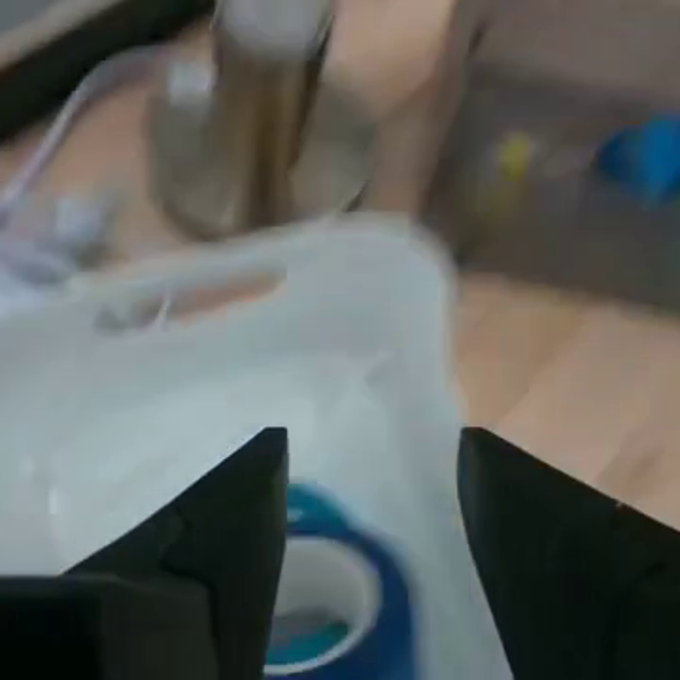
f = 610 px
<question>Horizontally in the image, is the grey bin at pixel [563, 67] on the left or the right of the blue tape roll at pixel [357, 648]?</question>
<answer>right</answer>
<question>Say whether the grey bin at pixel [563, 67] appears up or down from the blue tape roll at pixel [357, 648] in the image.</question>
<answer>up</answer>
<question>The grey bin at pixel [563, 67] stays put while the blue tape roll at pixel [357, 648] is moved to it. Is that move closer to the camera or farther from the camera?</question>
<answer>farther</answer>
